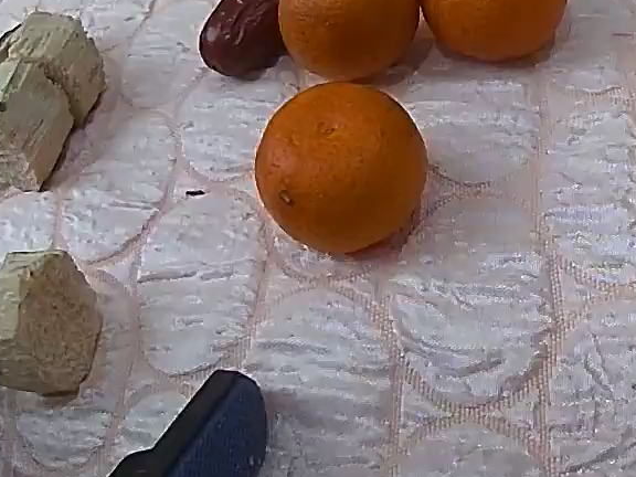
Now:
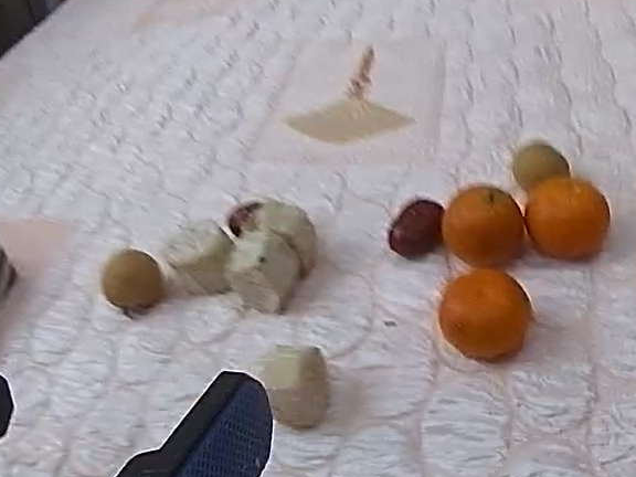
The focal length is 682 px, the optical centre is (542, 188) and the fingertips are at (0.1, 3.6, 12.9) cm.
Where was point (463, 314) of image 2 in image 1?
[292, 171]
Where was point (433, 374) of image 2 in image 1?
[256, 288]
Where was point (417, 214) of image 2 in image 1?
[245, 2]
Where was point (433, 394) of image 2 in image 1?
[254, 330]
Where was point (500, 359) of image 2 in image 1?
[374, 252]
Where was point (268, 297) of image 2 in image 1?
[19, 164]
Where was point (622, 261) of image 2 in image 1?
[589, 63]
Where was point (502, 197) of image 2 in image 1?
out of view
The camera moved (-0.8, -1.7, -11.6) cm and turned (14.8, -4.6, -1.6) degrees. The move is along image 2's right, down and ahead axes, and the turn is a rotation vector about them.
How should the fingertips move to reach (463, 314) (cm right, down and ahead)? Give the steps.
In image 1: (292, 171)
Lens distortion: small
Corrected for the turn = (292, 171) rotated by (-14.8, 4.6, 1.6) degrees = (345, 342)
Shift in x = 345 - 463 = -118 px
Pixels from centre = 345 - 542 = -197 px
Depth = (focal length * move right - pixels from centre * move ahead) / shift = (682 * (-0.8) - (-197) * (-11.6)) / (-118) = (-545.6 - 2285.2) / (-118) = -2830.8 / (-118) = 24.0 cm
Right of the camera: about -2.9 cm
Down from the camera: about 4.6 cm
From the fingertips = (right, down, depth) - fingertips = (-2.9, 4.6, 24.0) - (0.1, 3.6, 12.9) = (-3.0, 1.0, 11.1) cm
Between the fingers? no
